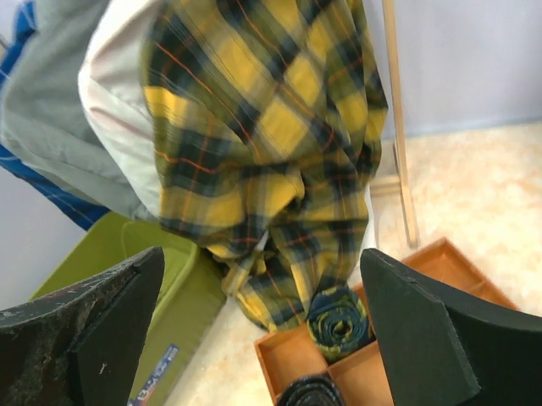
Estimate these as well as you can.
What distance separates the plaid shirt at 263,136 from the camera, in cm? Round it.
38 cm.
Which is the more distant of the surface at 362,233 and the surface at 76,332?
The surface at 362,233.
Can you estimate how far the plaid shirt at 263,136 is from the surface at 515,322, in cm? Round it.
33 cm.
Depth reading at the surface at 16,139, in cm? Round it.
38 cm.
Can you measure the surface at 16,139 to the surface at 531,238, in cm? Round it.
74 cm.
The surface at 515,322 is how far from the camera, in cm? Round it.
6 cm.
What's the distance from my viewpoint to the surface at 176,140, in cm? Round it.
33 cm.
